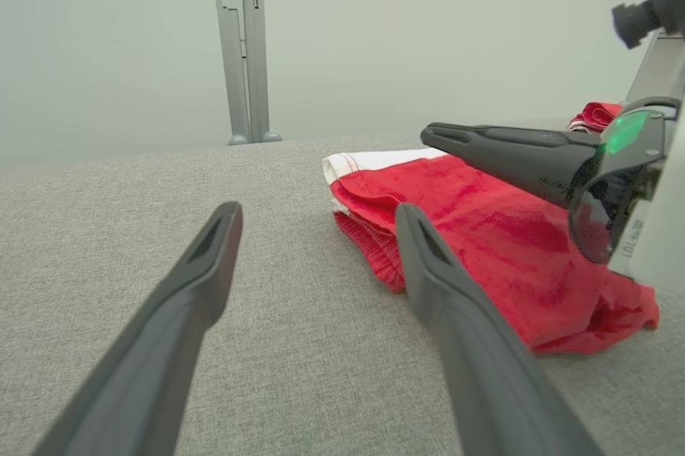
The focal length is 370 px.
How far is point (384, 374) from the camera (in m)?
0.186
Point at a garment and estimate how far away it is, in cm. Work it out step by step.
Location: (506, 237)
Edges: (329, 185), (658, 321)
Apparent size = sqrt((658 - 329)^2 + (321 - 185)^2) = 356 px
Physical size ≈ 20.7 cm
Depth = focal length * physical size / apparent size = 370 * 20.7 / 356 = 21.5 cm
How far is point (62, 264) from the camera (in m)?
0.247
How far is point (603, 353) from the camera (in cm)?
19.6
